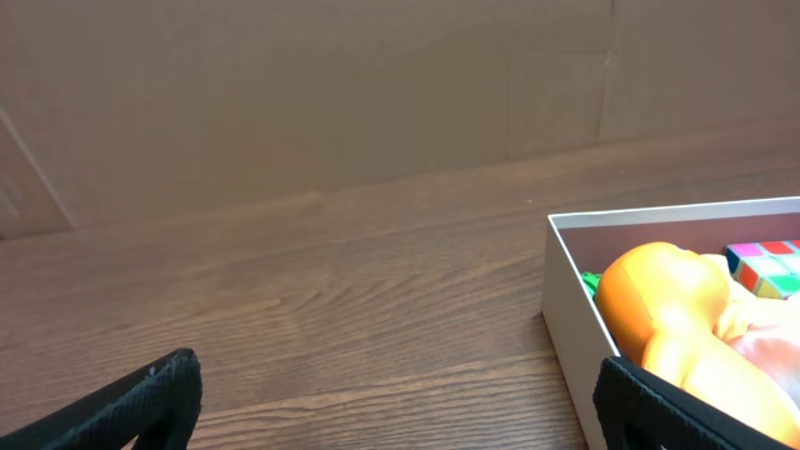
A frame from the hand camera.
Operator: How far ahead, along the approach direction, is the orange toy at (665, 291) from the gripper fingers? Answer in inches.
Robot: Something like 4.5 inches.
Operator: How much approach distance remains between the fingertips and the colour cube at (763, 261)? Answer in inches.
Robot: It's 6.5 inches.
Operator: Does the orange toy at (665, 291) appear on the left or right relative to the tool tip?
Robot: The orange toy at (665, 291)? right.
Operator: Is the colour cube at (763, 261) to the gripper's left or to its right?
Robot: From what I can see, right.
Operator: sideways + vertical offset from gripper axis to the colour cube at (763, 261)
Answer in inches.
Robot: It's 9.8 inches to the right and 2.8 inches down in the gripper's frame.
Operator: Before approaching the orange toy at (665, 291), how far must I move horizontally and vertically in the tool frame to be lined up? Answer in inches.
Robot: In the end effector's frame, pointing the fingers straight at the orange toy at (665, 291) calls for a shift of 5.8 inches to the right and 2.3 inches down.
